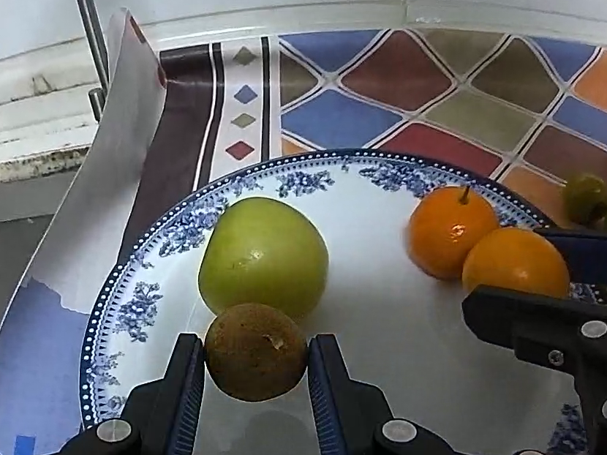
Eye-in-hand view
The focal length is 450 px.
In a NumPy image array indexed as img[row, col] with row 0 at the top, is the row index of the small brown fruit at (254, 344) smaller than that of the bright orange mandarin at (449, 219)?
No.
Suppose someone mistakenly exchanged the positions of the pale green round fruit at (266, 252) and the bright orange mandarin at (449, 219). Would the pale green round fruit at (266, 252) end up on the right or left of the bright orange mandarin at (449, 219) from this camera's view?
Right.
The bright orange mandarin at (449, 219) would vanish from the frame earliest under a pan in which direction, right or left?
Left.
